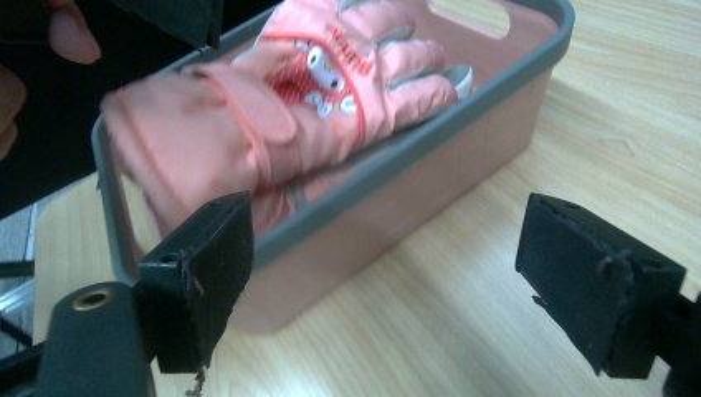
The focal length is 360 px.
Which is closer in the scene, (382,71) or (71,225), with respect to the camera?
(382,71)

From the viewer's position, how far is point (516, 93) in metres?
0.190

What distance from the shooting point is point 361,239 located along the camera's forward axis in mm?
199

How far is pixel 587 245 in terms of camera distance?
0.070 metres

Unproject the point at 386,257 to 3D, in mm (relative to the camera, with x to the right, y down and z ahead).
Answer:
(23, 38, 229)

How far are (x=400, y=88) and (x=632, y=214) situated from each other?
0.499ft

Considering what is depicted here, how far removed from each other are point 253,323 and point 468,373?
0.382 ft

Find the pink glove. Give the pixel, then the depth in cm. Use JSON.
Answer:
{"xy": [273, 100], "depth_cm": 16.5}

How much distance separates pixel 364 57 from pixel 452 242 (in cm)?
12.1

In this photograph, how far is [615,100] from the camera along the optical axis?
0.837 feet

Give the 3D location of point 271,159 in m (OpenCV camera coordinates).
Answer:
(-0.034, -0.017, 0.158)

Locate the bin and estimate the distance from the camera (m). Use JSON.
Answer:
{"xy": [462, 131], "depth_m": 0.184}

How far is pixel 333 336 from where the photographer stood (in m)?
0.208

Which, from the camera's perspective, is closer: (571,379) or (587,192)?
(571,379)

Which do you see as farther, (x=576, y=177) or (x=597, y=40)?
(x=597, y=40)

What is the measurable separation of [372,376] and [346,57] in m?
0.168

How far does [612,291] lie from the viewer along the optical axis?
0.064 meters

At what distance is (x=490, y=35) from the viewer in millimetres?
250

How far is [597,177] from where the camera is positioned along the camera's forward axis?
0.224 meters
